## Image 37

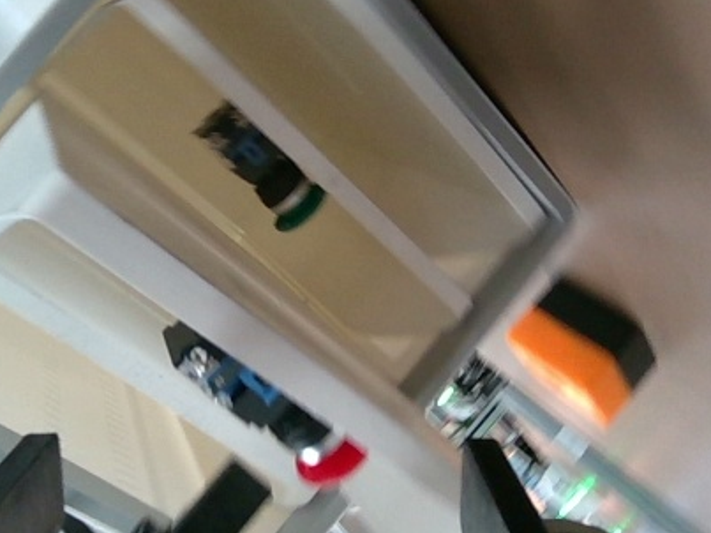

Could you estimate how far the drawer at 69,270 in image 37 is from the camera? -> The camera is 12.1 inches from the drawer at 69,270 in image 37.
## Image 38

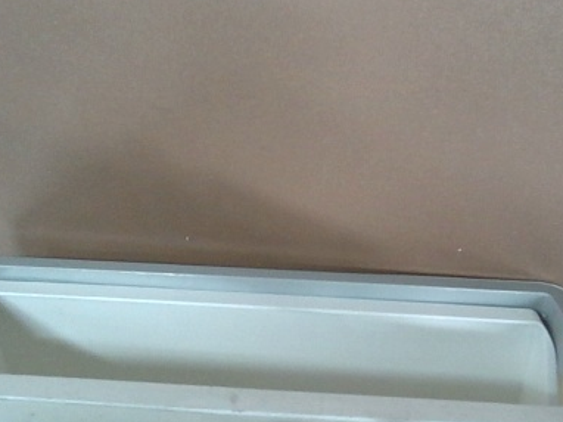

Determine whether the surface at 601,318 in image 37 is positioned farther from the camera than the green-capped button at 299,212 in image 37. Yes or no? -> yes
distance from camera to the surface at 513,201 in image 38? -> 9.4 inches, roughly.
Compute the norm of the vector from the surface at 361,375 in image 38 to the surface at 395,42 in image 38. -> Roughly 5.7 inches in a straight line.
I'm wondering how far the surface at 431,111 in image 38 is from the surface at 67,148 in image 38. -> Looks like 6.3 inches.
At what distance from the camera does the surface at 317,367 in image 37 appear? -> 9.2 inches, roughly.
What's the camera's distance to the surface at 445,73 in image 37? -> Roughly 13.3 inches from the viewpoint.
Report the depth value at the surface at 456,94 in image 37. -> Maybe 13.6 inches.
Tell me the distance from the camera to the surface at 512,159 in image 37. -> Roughly 14.7 inches from the viewpoint.
